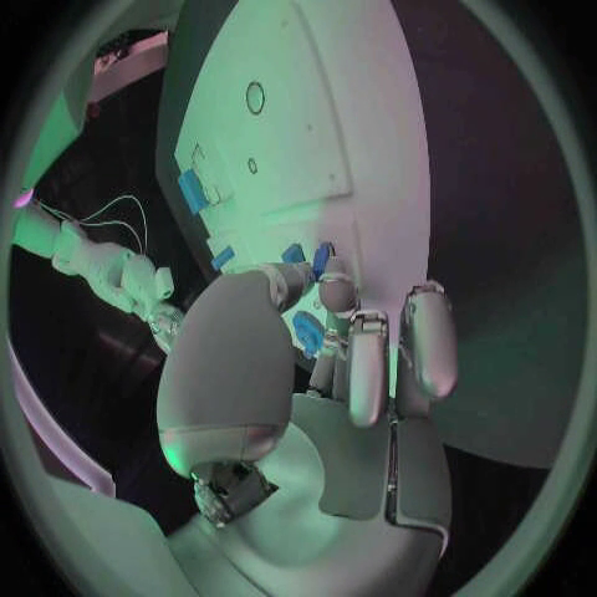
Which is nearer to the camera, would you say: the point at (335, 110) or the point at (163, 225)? The point at (335, 110)
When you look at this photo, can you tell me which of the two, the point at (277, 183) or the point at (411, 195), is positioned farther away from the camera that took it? The point at (277, 183)
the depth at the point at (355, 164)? Roughly 9.0 cm
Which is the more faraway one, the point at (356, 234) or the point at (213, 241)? The point at (213, 241)
